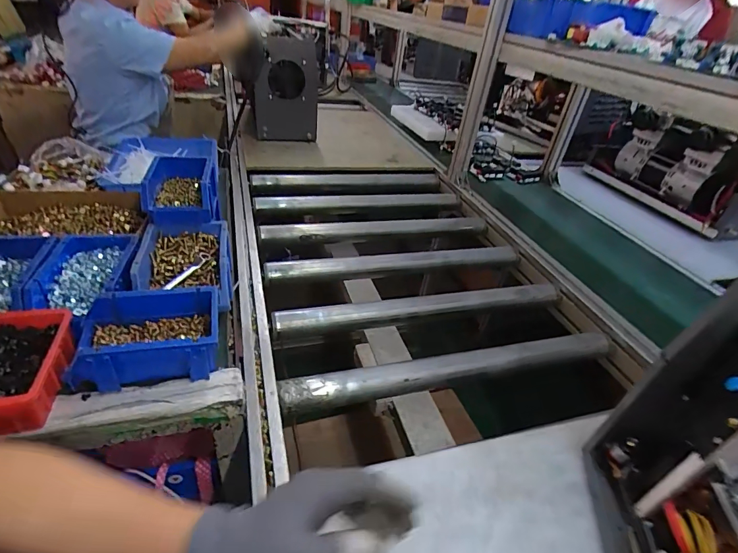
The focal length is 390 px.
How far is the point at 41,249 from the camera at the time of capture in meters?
0.567

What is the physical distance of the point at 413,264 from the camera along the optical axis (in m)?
0.863

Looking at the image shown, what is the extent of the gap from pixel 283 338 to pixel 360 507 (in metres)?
1.145

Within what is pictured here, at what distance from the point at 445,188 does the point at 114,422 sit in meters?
1.043

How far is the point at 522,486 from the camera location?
459mm

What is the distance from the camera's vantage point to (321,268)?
2.646 ft

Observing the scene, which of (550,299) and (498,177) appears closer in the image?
(550,299)

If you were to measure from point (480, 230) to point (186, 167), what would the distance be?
2.335 ft

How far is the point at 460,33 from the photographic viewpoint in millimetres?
1333

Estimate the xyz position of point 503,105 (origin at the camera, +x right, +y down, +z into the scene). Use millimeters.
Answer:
(595, -759, 1748)

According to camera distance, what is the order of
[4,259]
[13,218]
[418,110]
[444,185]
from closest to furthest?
[4,259] → [13,218] → [444,185] → [418,110]

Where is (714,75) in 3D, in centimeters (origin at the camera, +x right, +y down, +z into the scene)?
(51.6, -30.0, 58.8)

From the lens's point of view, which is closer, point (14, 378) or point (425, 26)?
point (14, 378)

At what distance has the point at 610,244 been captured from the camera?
110.1 centimetres

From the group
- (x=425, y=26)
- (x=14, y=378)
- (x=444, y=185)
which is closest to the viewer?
(x=14, y=378)

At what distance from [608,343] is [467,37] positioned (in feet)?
3.522

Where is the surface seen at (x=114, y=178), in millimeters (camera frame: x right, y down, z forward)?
(-491, -189, 759)

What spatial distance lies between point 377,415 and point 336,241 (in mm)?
406

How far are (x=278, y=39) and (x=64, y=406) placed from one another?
110.4 cm

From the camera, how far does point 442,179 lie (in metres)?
1.241

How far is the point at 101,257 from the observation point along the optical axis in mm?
585

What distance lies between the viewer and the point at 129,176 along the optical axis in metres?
0.816
